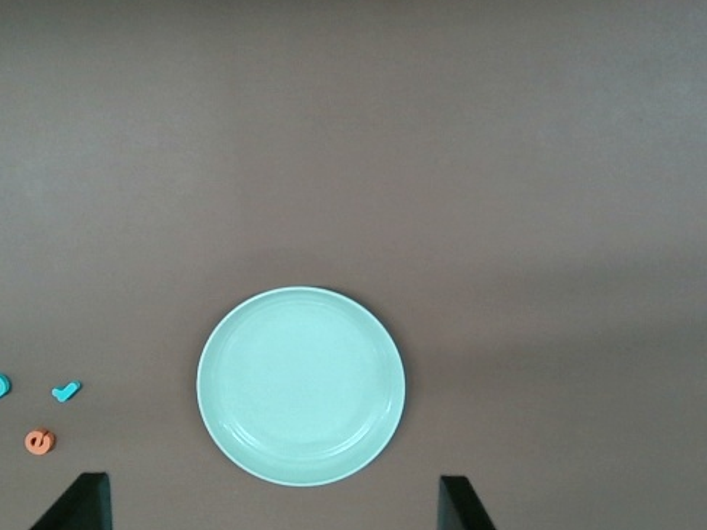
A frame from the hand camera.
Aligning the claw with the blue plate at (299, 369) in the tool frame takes 0.003m to the left and 0.070m down.
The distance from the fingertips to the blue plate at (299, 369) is 0.392m.
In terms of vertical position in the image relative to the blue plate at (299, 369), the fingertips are further down.
